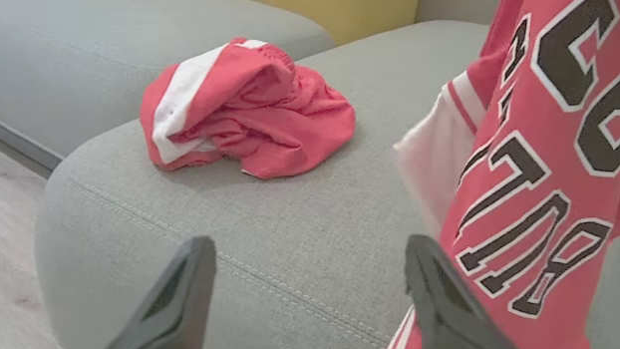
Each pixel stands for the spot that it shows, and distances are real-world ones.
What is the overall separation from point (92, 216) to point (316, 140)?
227mm

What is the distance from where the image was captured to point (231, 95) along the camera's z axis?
1.395ft

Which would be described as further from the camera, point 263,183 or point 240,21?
point 240,21

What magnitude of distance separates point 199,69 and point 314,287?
21.3 centimetres

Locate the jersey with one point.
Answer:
(565, 109)

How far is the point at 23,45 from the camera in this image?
935 mm

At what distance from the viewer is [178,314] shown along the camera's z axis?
0.088 metres

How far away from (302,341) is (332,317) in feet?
0.096

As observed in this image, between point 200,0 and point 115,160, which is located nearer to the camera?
point 115,160

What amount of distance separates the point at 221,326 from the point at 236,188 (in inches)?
4.90

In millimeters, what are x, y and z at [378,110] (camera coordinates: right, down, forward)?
(86, -82, 618)

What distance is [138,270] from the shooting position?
433mm

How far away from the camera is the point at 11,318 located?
74.6cm

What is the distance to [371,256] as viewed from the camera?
0.385 meters

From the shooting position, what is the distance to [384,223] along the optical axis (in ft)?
1.360

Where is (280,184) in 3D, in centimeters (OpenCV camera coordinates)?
(-2.8, 0.9, 45.3)

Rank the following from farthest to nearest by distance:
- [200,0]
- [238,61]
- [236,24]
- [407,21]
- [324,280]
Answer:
[407,21], [200,0], [236,24], [238,61], [324,280]

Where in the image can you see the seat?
[226, 244]

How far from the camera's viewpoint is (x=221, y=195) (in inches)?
17.41
